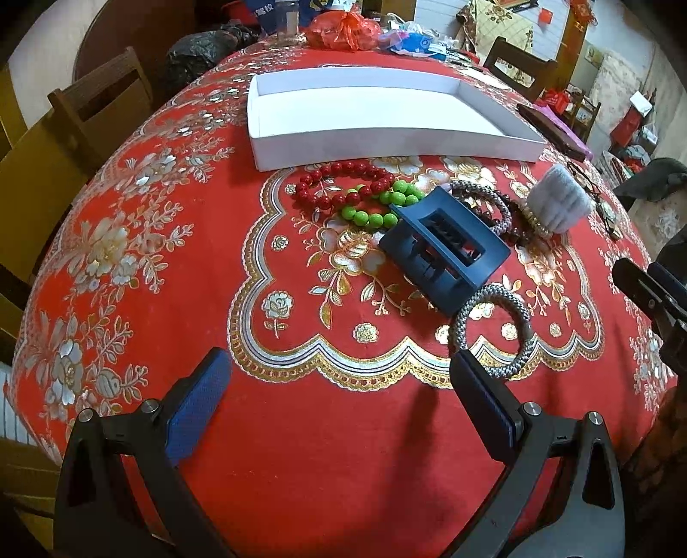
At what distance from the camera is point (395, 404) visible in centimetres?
11.5

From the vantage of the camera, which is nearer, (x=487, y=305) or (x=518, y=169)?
(x=487, y=305)

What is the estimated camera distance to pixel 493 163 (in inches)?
8.98

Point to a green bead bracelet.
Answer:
(378, 206)

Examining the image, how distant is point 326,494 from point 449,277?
0.13m

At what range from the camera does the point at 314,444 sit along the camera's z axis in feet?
0.34

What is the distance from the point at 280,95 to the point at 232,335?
322 mm

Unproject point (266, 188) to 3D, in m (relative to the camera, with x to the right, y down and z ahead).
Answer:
(-0.055, -0.071, 0.187)

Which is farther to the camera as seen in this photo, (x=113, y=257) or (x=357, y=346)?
(x=113, y=257)

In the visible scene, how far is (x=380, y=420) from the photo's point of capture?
112mm

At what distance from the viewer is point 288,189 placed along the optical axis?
0.19 meters

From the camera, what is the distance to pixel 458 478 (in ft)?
0.31

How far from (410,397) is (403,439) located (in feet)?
0.07

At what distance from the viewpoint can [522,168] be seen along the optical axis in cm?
23.3

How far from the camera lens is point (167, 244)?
0.520 ft

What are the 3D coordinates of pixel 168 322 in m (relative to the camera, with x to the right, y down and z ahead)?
(-0.100, 0.024, 0.131)

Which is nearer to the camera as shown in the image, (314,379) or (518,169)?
(314,379)

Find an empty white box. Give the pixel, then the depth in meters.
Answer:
(378,114), 0.257 meters

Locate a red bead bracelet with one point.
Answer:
(339, 185)

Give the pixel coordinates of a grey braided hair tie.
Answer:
[494,329]

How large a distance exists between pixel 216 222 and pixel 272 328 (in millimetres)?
92
